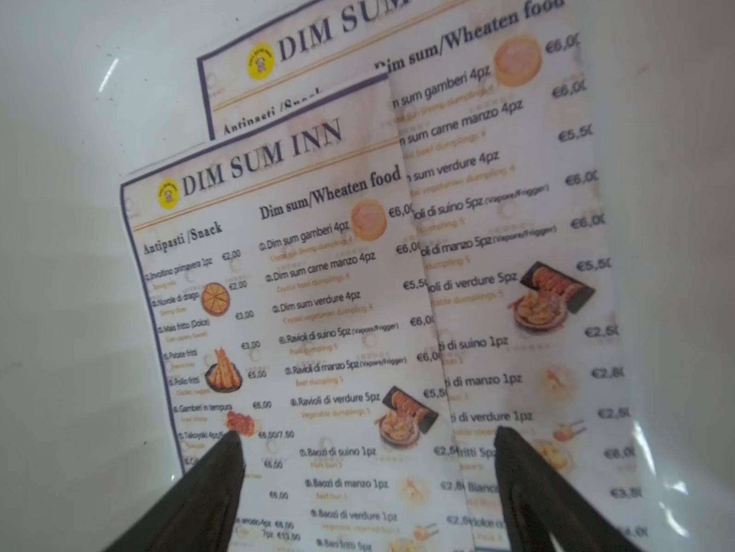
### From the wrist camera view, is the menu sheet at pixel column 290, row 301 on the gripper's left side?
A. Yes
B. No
A

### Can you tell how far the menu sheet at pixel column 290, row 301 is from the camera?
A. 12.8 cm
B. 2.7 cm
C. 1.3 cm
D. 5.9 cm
A

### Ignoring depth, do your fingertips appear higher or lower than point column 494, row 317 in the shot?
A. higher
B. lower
B

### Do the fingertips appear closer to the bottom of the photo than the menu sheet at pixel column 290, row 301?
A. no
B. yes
B

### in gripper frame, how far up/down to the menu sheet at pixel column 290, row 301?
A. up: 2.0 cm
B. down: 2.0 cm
A

